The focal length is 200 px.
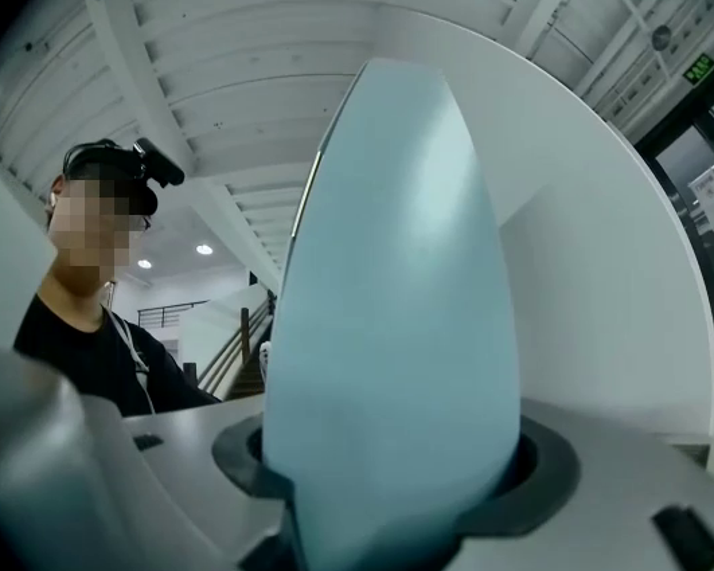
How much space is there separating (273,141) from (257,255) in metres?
1.48

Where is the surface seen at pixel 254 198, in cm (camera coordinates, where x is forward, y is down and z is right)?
(183.3, -83.9, -100.8)

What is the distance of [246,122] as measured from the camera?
1119 millimetres

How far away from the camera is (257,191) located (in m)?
1.76

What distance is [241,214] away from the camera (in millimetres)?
1949

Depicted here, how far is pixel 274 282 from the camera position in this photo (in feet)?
10.93

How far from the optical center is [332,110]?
3.764ft

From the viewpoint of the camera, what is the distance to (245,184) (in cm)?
164.8

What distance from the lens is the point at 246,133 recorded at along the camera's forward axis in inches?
47.07

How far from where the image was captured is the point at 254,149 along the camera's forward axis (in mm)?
1300

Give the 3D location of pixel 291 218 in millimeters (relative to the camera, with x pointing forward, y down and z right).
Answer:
(2217, -749, -750)

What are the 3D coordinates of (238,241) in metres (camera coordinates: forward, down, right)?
(2.060, -0.471, -1.278)

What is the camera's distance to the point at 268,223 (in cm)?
224.3
